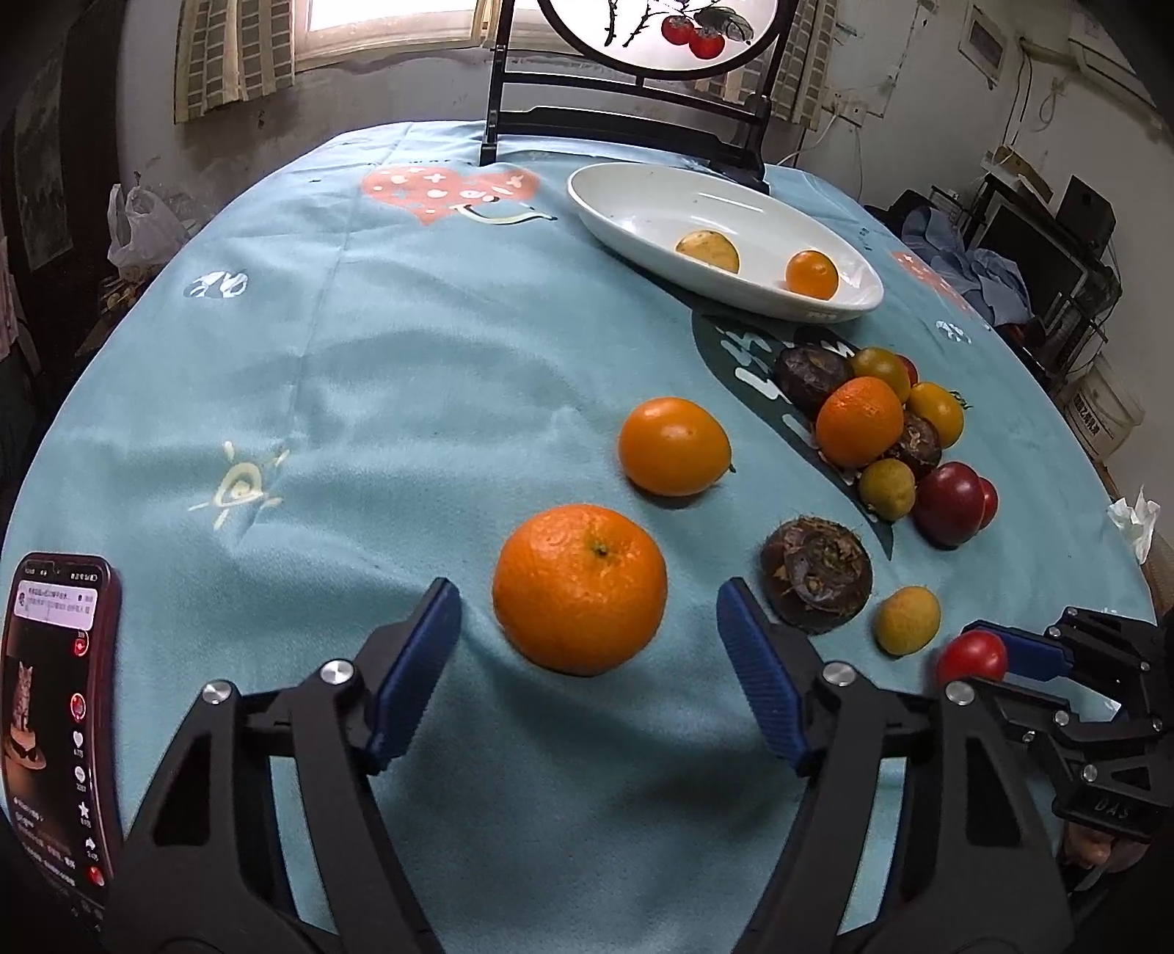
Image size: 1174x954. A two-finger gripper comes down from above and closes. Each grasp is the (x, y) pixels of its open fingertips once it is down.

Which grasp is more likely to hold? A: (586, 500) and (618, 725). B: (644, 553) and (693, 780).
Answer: A

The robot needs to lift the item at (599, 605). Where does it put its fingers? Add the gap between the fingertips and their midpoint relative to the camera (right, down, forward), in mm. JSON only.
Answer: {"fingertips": [[466, 561], [685, 645]], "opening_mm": 67, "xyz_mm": [-3, 39, 122]}

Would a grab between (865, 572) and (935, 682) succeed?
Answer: No

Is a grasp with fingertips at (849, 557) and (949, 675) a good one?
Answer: No

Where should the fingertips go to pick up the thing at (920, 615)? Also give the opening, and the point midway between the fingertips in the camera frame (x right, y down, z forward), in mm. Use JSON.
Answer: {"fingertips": [[893, 696], [906, 569]], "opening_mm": 57, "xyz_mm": [120, 62, 133]}

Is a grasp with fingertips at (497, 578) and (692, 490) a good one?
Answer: No

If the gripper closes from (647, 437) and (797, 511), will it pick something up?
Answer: No

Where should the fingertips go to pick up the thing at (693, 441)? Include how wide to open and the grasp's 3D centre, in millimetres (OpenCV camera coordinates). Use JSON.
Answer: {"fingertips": [[593, 427], [750, 502]], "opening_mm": 64, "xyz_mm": [31, 0, 162]}

